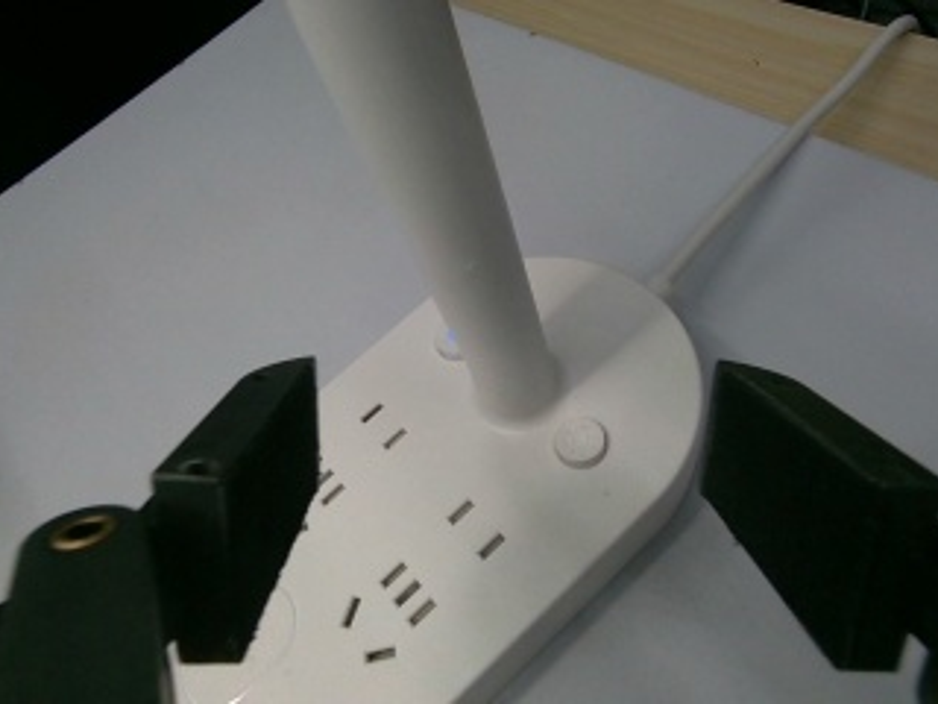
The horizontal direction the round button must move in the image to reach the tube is left.
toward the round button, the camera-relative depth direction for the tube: farther
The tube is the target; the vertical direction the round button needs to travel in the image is up.
